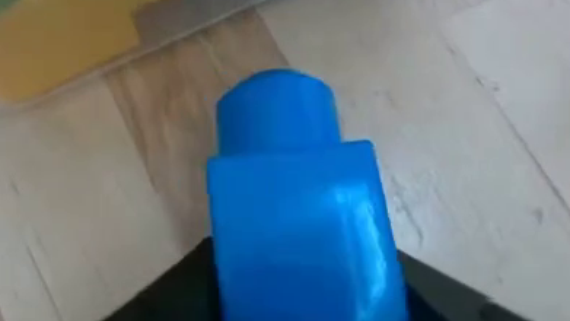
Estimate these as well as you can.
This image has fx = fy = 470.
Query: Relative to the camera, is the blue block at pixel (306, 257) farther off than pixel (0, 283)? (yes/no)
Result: no
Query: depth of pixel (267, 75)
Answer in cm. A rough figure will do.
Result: about 10 centimeters
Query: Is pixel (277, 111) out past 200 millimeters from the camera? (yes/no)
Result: no
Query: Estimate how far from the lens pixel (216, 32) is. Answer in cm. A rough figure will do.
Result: about 13 centimeters
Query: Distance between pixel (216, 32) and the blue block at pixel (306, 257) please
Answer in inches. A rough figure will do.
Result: about 3 inches
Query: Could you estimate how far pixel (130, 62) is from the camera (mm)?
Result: about 124 millimeters
